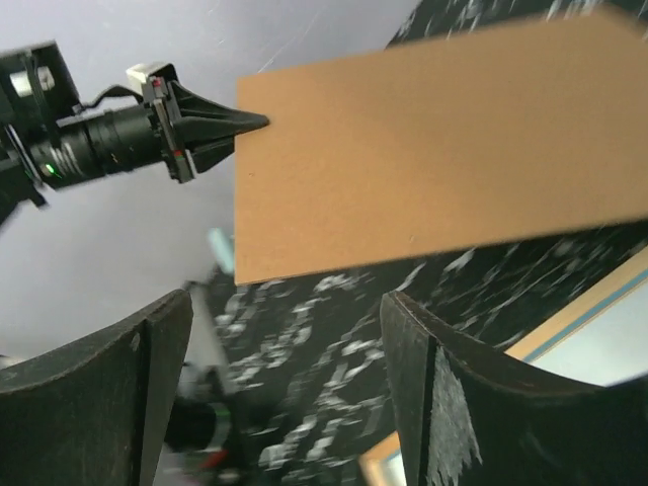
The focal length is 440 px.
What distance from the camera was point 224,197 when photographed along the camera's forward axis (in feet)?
2.522

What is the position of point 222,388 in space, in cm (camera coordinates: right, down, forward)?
(-15.4, 22.0, 65.6)

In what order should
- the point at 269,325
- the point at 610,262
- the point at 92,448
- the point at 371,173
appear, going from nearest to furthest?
1. the point at 92,448
2. the point at 371,173
3. the point at 610,262
4. the point at 269,325

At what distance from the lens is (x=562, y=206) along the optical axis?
0.281 m

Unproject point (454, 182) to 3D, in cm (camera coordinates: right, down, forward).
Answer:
(9.1, -4.2, 31.1)

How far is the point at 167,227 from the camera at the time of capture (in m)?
0.753

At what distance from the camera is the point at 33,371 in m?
0.077

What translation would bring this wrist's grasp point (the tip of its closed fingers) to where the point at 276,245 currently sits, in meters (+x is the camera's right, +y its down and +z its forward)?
(-0.017, -0.017, 0.137)

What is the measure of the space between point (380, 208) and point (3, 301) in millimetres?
704

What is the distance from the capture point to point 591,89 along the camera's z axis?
0.372m

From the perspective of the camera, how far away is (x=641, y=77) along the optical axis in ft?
1.236

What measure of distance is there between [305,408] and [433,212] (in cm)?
34.0

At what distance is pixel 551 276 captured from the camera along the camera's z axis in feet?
1.328

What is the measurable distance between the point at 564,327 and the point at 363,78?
29.3 centimetres

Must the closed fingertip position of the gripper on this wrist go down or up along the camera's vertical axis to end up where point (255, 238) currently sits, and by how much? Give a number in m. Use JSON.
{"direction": "up", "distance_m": 0.022}

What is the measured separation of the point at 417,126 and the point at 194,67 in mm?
419

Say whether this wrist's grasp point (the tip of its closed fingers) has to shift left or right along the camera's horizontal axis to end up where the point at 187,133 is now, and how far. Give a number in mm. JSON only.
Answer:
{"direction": "left", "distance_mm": 104}

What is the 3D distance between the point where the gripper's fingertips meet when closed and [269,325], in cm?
50.4

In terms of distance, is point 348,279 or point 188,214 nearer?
point 348,279

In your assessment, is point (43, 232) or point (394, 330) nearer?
point (394, 330)

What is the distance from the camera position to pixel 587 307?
35.9 centimetres

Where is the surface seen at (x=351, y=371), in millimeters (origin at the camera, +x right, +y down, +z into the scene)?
(32, 148, 509)

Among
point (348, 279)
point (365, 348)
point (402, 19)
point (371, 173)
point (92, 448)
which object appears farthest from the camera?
point (402, 19)

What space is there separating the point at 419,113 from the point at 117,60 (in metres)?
0.451

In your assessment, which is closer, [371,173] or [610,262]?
[371,173]

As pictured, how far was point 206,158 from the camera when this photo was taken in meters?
0.397

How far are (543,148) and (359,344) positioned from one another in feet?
0.962
